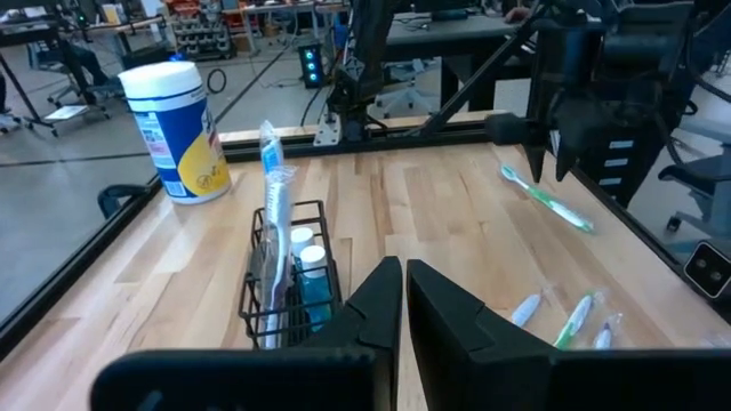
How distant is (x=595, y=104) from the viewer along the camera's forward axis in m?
0.419

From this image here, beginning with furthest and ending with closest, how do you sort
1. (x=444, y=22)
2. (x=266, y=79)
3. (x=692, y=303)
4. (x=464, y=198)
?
1. (x=266, y=79)
2. (x=444, y=22)
3. (x=464, y=198)
4. (x=692, y=303)

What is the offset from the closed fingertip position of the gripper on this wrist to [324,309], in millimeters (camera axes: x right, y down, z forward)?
(-51, 74, 233)

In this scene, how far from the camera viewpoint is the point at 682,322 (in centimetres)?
35.9

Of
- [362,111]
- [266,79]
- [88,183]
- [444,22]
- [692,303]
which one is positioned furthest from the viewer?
[266,79]

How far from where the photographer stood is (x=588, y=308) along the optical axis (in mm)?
381

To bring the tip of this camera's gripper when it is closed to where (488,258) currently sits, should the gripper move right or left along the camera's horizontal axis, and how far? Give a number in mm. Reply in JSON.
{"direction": "right", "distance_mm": 138}

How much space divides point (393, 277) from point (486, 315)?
26mm

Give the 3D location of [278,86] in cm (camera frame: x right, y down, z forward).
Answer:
(-101.6, -137.9, 413.9)

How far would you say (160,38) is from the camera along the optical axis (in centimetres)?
435.1

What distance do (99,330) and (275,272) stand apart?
11.06 inches

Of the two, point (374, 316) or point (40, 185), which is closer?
point (374, 316)

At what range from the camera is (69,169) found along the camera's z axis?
2927 millimetres

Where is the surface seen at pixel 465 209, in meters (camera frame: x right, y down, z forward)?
(0.144, 0.000, 0.552)

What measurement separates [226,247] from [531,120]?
17.64 inches

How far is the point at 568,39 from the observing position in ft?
1.350

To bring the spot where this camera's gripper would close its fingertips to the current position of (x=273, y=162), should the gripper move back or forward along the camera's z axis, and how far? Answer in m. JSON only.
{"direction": "forward", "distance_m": 0.203}

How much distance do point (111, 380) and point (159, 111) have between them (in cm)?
60.0

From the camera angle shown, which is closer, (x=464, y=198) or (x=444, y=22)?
(x=464, y=198)

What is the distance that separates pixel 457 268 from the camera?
0.449 m

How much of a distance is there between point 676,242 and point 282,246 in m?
1.871

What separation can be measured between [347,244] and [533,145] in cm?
27.7

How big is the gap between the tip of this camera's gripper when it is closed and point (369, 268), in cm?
35.6

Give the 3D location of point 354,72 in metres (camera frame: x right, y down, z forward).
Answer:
(-0.024, -0.237, 0.640)

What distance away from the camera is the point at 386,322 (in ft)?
0.222

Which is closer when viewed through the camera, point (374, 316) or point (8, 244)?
point (374, 316)

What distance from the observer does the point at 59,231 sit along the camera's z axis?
218.4 centimetres
